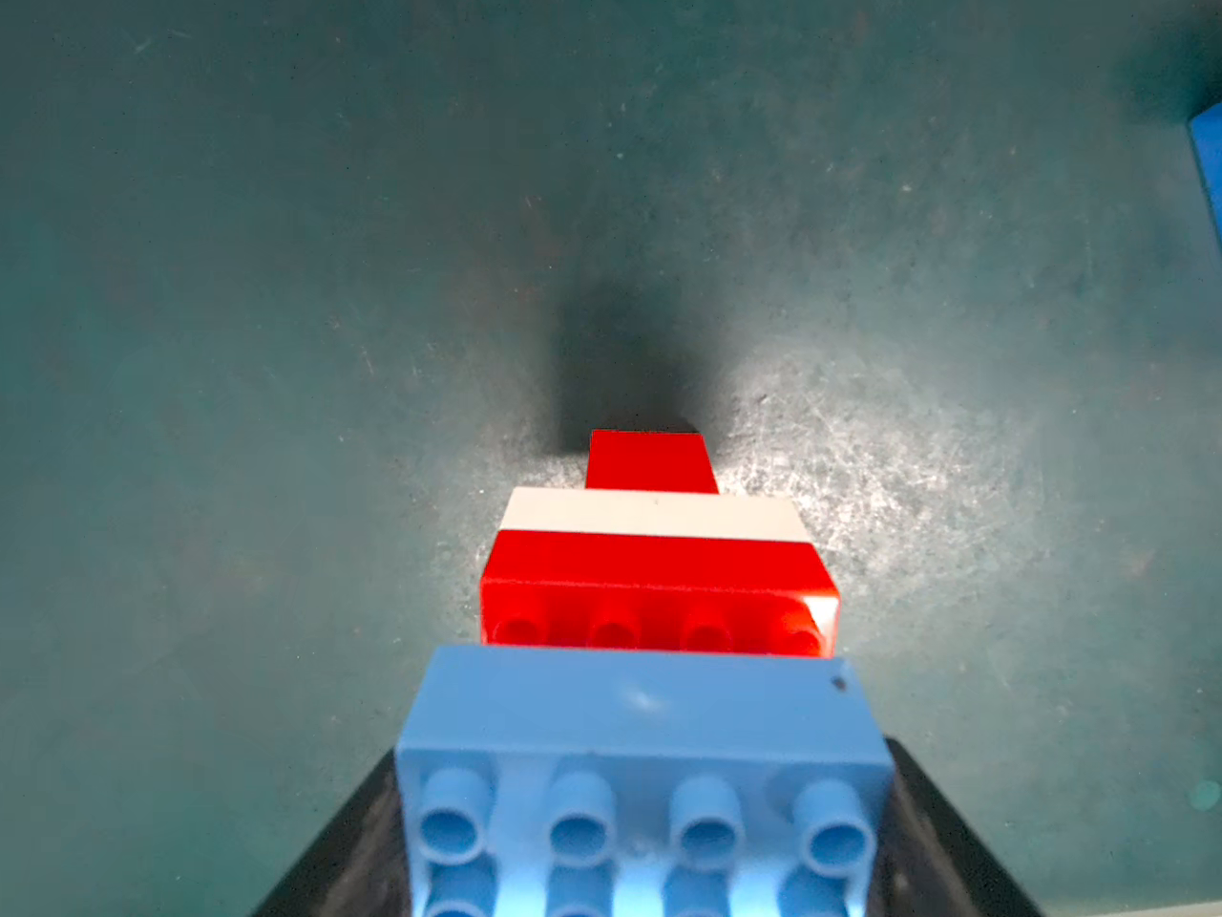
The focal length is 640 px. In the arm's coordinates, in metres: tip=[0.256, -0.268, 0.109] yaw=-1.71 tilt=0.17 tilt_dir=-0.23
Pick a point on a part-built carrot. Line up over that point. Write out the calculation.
Part-built carrot: pixel (655, 570)
Going straight down, the gripper lands at: (634, 796)
Gap right in the picture ≈ 0.003 m
Gap up in the picture ≈ 0.027 m
Picture right, in the arm's axes = (cos(yaw), sin(yaw)) = (cos(-1.71), sin(-1.71)) = (-0.139, -0.990)
Picture up, in the arm's axes = (-sin(yaw), cos(yaw)) = (0.990, -0.139)
Move = gap right × picture right + gap up × picture up = 0.003 × (-0.139, -0.990) + 0.027 × (0.990, -0.139) = (0.026, -0.007) m
Goal = tip + move = (0.256, -0.268) + (0.026, -0.007) = (0.282, -0.275) m
Distance to move = √(0.026² + (-0.007)²) = 0.027 m
Lined up before the move (within 0.02 m)? 0.027 ≥ 0.02, so no
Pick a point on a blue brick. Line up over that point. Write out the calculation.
Blue brick: pixel (637, 716)
Going straight down, the gripper lands at: (634, 796)
Gap right in the picture ≈ 0.000 m
Gap up in the picture ≈ 0.022 m
Picture right, in the arm's axes = (cos(yaw), sin(yaw)) = (cos(-1.71), sin(-1.71)) = (-0.139, -0.990)
Picture up, in the arm's axes = (-sin(yaw), cos(yaw)) = (0.990, -0.139)
Move = gap right × picture right + gap up × picture up = 0.000 × (-0.139, -0.990) + 0.022 × (0.990, -0.139) = (0.022, -0.003) m
Goal = tip + move = (0.256, -0.268) + (0.022, -0.003) = (0.278, -0.271) m
Distance to move = √(0.022² + (-0.003)²) = 0.022 m
Lined up before the move (within 0.02 m)? 0.022 ≥ 0.02, so no
